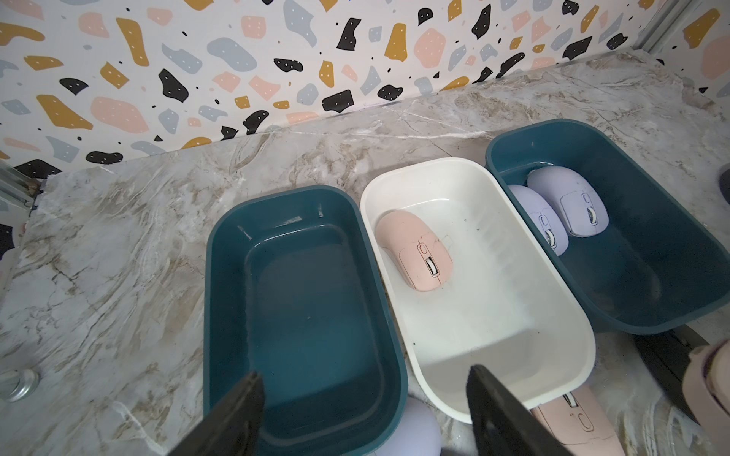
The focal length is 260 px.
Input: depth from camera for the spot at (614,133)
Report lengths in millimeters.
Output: 415 millimeters.
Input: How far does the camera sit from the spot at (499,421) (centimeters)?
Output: 7.2 centimeters.
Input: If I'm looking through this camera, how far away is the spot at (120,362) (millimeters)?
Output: 278 millimeters.
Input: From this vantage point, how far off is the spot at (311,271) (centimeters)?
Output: 31.3 centimeters.
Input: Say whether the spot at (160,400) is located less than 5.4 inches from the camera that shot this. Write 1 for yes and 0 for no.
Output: 0
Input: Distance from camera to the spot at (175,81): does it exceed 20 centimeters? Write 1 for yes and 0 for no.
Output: 1
